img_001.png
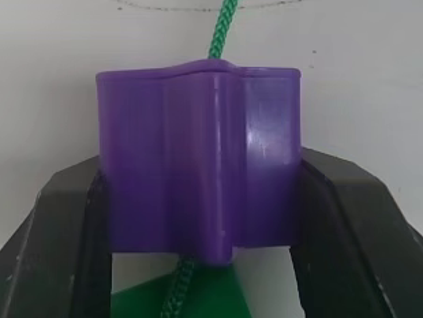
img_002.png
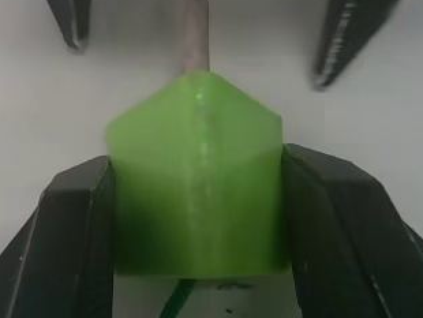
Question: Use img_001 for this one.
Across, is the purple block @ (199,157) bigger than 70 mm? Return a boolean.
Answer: false

